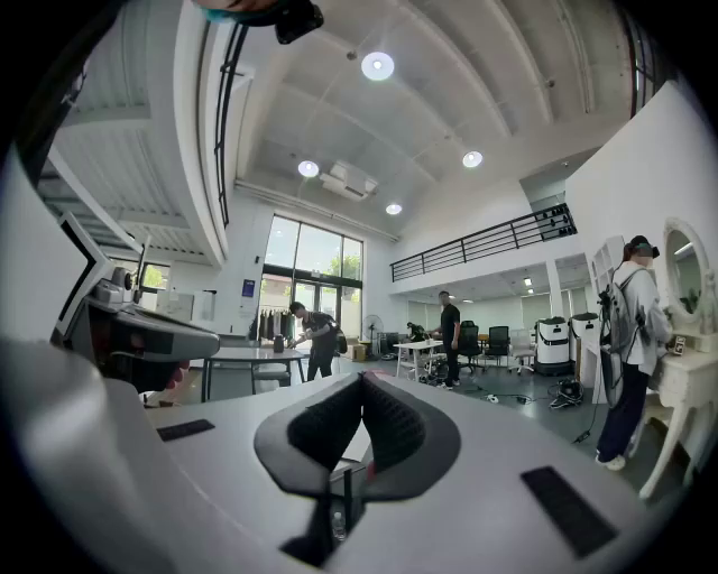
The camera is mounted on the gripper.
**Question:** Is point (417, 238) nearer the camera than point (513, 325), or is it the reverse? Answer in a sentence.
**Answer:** Point (513, 325) is closer.

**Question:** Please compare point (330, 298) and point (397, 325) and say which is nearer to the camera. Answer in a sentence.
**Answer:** Point (330, 298) is the nearer one.

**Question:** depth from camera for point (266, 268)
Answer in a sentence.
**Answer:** That's 434 centimetres.

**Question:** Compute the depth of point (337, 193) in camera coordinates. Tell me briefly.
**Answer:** Estimated at 543 centimetres.

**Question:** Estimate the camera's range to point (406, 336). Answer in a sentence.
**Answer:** It's roughly 625 centimetres from the lens.

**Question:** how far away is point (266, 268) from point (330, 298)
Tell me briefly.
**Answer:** Just about 219 centimetres.

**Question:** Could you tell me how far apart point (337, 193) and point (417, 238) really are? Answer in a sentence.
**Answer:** They're about 334 centimetres apart.

